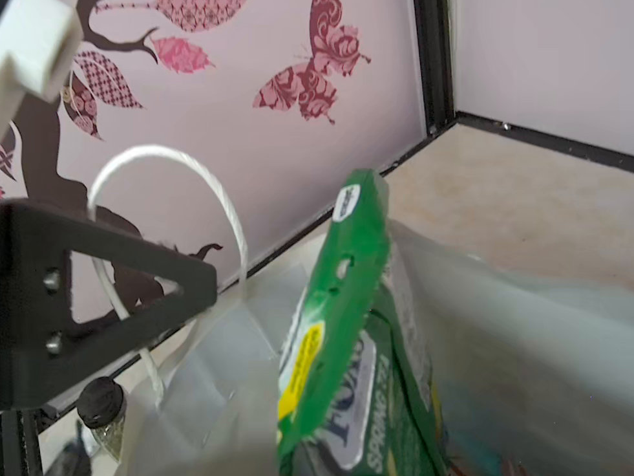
closest to lens, pixel (145, 385) or pixel (291, 430):
pixel (291, 430)
pixel (543, 27) ↔ pixel (600, 13) distance:
0.057 m
shallower of pixel (90, 149) and pixel (600, 13):
pixel (90, 149)
nearer to lens (pixel (245, 449) / pixel (534, 158)):
pixel (245, 449)
pixel (543, 27) distance from lens:
0.601 m
direct distance pixel (145, 385)–pixel (90, 149):
0.349 m
